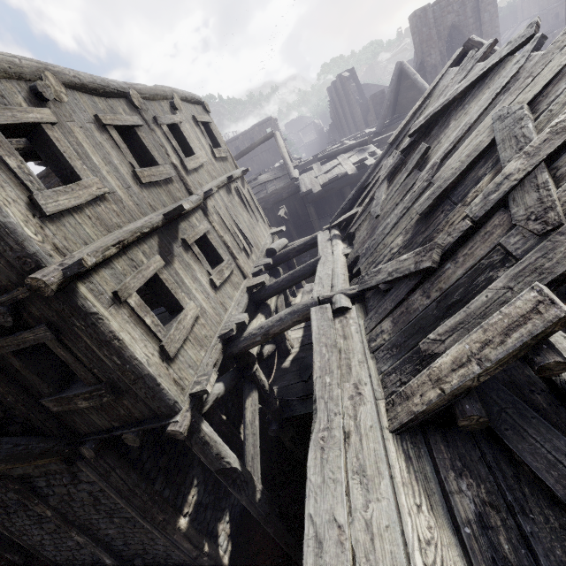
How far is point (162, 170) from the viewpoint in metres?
6.59

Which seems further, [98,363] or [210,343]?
[210,343]

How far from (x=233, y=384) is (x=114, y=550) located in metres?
5.41

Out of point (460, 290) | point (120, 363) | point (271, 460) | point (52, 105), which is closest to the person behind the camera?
point (460, 290)

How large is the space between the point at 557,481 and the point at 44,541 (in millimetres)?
11171

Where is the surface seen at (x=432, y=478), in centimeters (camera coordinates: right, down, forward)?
(131, 173, 250)

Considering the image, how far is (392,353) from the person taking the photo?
3.62 meters

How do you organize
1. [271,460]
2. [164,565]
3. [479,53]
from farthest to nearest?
[271,460]
[164,565]
[479,53]

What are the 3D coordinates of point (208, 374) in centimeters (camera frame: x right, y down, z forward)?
(-133, 163, 504)

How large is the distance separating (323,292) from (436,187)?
2.66 metres

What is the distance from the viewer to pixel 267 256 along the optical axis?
10.1 m

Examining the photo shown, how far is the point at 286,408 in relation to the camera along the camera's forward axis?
768 centimetres

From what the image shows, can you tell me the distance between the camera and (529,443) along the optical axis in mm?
2293

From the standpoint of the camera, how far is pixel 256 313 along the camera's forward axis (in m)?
8.09

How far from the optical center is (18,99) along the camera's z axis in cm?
414

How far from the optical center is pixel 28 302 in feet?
12.7

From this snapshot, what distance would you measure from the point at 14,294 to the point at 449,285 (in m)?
5.41

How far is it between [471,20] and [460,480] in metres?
33.4

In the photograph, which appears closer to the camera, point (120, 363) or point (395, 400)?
point (395, 400)

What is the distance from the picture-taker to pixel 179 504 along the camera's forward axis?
6422 millimetres

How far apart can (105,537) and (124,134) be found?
9.42 meters

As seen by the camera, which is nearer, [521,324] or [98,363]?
[521,324]

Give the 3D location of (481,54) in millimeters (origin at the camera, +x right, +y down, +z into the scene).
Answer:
(3872, -4459, 5520)
